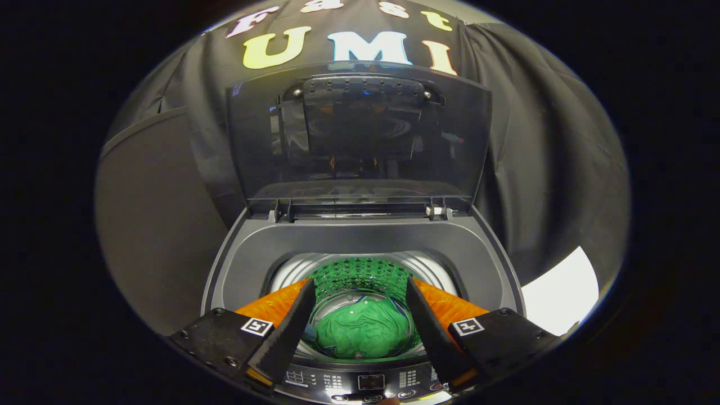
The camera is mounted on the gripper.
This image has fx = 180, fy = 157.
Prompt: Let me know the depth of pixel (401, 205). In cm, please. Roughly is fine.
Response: approximately 25 cm

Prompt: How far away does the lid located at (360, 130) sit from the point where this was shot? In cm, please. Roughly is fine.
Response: approximately 19 cm

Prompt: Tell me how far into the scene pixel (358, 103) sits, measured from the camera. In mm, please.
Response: approximately 166 mm

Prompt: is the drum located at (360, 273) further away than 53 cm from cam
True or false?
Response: false

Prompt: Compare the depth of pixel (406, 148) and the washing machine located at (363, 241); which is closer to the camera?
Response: pixel (406, 148)

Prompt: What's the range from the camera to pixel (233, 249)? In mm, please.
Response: approximately 187 mm

